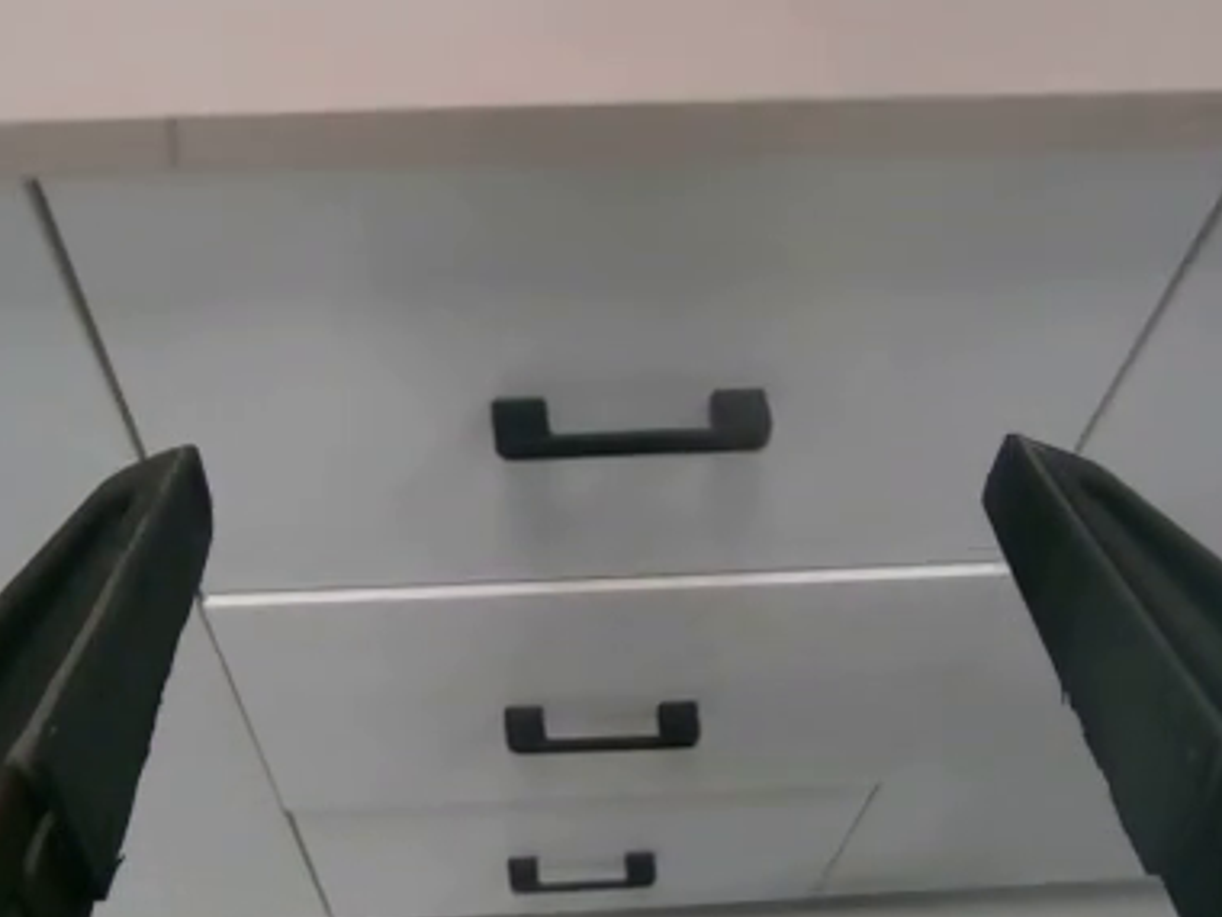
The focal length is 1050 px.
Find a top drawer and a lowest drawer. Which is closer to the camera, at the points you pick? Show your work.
Top drawer: at (332, 304), depth ≈ 32.4 cm
Lowest drawer: at (619, 854), depth ≈ 70.6 cm
Compare the depths: 32.4 < 70.6
Answer: top drawer
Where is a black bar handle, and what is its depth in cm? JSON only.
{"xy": [676, 715], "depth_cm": 54.3}
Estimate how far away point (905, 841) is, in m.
0.719
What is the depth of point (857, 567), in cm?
46.1
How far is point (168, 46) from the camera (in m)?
0.272
